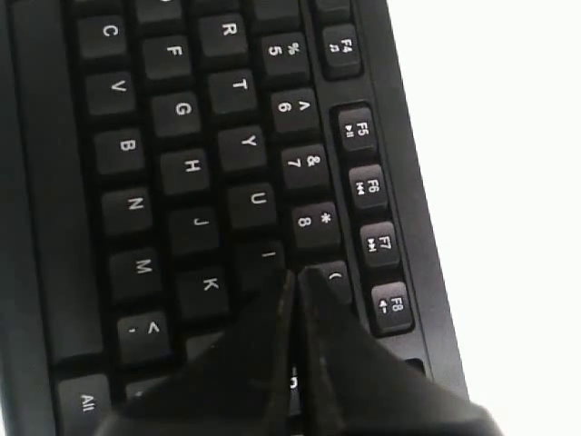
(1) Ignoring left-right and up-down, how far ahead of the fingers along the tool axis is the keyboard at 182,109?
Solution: 4.4 centimeters.
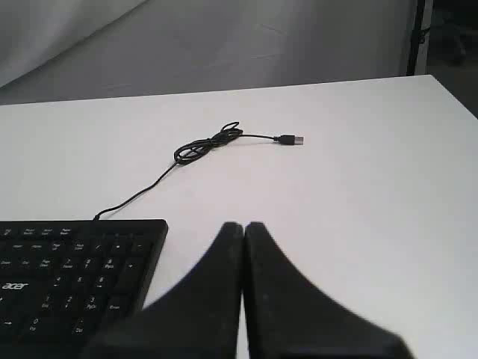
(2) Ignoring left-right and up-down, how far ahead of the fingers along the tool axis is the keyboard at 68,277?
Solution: 14.8 centimeters.
